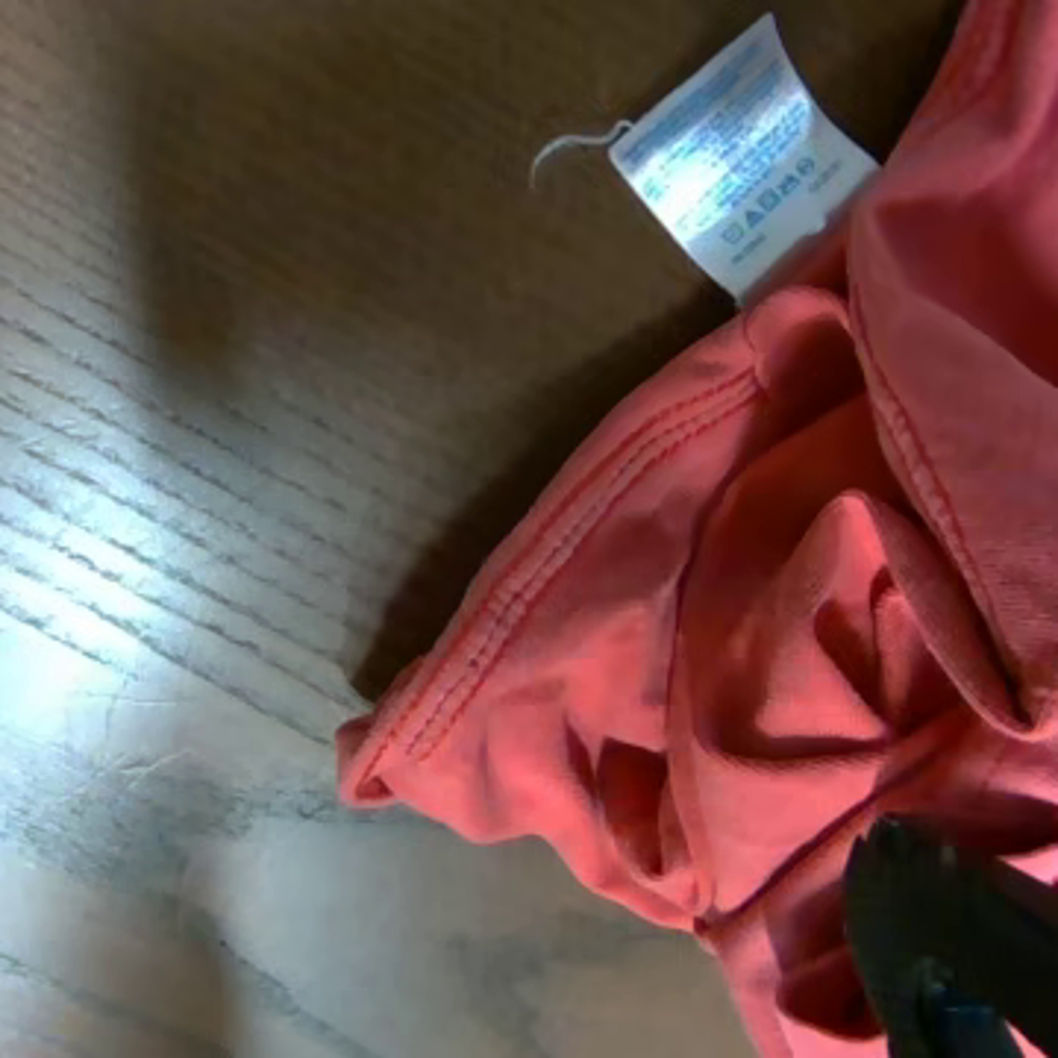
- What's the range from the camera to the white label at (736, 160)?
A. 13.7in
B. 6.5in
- B
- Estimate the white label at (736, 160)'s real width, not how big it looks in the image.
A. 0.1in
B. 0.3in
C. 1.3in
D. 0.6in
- C
